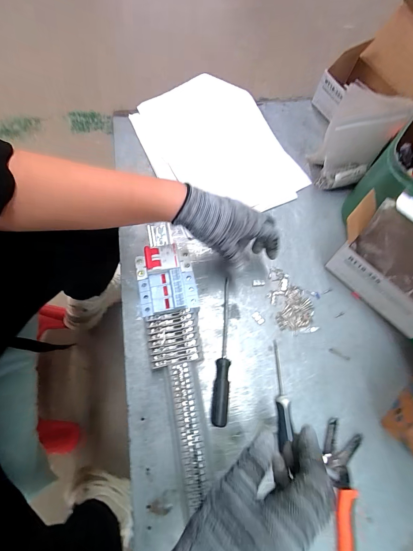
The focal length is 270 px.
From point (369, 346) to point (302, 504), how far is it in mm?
267

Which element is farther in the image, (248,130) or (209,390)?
(248,130)

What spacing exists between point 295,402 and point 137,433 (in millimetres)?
212

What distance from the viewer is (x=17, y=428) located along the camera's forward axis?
451 mm

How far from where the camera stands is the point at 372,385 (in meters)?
0.38

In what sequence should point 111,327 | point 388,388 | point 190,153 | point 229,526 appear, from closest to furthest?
point 229,526 < point 388,388 < point 190,153 < point 111,327

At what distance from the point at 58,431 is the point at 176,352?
0.51 metres

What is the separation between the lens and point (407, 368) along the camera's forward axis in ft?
1.28

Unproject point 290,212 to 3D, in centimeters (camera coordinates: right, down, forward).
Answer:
(15.0, -11.1, 47.2)

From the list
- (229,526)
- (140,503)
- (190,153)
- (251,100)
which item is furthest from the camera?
(190,153)

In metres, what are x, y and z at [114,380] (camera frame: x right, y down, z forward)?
(-0.247, 0.283, 0.728)

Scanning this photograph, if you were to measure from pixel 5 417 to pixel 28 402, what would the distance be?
0.116 ft

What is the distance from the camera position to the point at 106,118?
107.4 cm

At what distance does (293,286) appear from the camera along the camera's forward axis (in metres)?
0.42

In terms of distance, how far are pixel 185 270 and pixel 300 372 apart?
217mm

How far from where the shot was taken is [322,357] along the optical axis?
387 millimetres

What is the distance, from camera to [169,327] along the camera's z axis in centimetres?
35.4

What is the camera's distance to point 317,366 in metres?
0.38

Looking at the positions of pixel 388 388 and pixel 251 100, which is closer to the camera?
pixel 388 388

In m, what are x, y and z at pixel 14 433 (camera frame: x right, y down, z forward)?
(-0.315, 0.261, 0.445)

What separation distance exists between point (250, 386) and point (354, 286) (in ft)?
0.72

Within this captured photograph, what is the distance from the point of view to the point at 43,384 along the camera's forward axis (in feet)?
2.46

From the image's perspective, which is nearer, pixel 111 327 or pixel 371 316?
pixel 371 316
